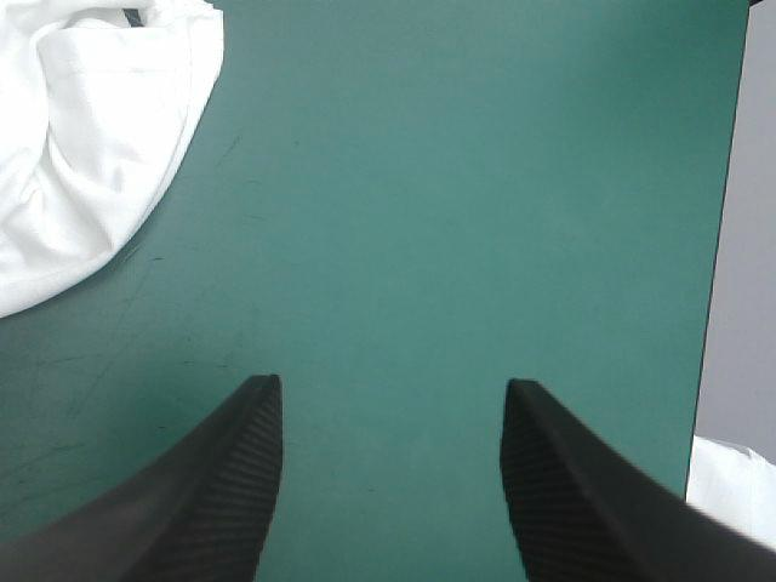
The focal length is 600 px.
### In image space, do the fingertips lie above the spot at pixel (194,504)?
Yes.

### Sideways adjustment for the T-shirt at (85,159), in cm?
Maybe 16.5 centimetres left.

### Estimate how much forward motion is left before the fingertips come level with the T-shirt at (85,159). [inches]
Close to 8.7 inches.

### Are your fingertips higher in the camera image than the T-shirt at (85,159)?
No.

